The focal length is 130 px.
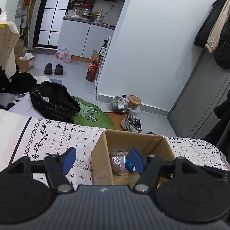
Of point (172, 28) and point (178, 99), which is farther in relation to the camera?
point (178, 99)

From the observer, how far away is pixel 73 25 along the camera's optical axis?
5.761 ft

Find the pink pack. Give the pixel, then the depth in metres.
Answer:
(118, 161), 0.265 metres

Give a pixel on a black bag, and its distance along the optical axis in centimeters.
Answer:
(53, 103), 80.4 centimeters

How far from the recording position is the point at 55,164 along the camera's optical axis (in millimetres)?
80

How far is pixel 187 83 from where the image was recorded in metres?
1.320

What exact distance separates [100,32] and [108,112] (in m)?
1.536

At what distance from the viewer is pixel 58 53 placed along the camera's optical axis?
1.924 meters

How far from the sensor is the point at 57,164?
80 millimetres

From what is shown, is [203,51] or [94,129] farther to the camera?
[203,51]

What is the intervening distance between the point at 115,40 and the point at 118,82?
0.433 metres

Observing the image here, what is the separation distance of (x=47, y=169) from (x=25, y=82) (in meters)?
1.250

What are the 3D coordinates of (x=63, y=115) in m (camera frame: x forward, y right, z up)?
(0.851, -0.353, 0.001)

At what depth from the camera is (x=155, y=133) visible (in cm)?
128.0

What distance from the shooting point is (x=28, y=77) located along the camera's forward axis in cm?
103.8

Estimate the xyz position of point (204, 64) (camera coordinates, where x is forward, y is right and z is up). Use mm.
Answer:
(1082, 959, 537)

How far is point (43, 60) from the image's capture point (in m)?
1.793

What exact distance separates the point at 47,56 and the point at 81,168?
92.93 inches

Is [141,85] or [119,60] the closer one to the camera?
[119,60]
